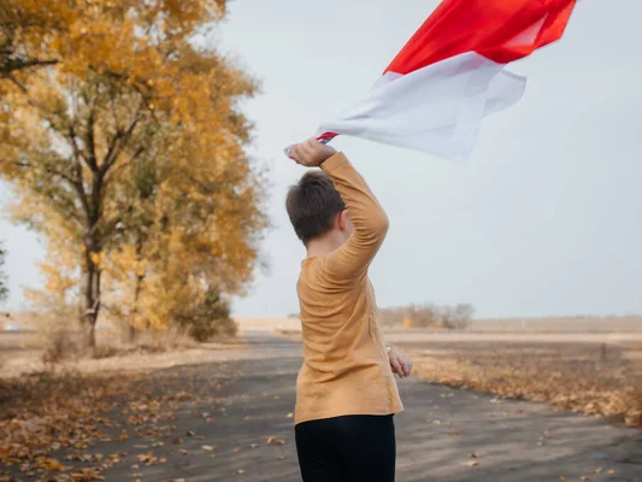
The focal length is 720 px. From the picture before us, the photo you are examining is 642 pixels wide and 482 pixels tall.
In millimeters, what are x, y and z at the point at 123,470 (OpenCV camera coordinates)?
(-2075, 2410, 7603)

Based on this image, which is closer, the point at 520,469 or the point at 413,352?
the point at 520,469

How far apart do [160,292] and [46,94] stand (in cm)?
815

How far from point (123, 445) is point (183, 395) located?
18.3 ft

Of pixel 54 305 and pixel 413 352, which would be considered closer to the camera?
pixel 54 305

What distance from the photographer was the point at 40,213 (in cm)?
2754

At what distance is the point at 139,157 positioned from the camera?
26.9 m

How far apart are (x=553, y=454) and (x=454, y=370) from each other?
1229cm

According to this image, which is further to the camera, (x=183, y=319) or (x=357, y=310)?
(x=183, y=319)

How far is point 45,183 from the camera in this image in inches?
1002

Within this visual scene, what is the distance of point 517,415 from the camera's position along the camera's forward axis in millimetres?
11141

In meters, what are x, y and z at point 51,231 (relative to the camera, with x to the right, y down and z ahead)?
(-10.05, -0.34, 26.96)

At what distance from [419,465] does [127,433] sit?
4.68 m

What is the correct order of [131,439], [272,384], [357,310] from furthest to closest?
[272,384] → [131,439] → [357,310]

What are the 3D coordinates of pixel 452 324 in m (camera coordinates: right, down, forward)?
(13.29, 8.47, 73.15)

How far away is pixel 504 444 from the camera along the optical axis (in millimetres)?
8659

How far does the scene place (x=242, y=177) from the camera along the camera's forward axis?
30.0 m

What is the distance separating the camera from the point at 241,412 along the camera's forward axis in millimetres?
12113

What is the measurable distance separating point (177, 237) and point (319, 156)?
24.7 m

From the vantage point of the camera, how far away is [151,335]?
3274cm

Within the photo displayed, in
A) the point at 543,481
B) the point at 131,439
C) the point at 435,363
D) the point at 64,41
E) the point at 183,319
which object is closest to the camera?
the point at 543,481

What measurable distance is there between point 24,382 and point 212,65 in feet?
40.6

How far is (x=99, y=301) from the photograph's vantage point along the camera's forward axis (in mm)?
26958
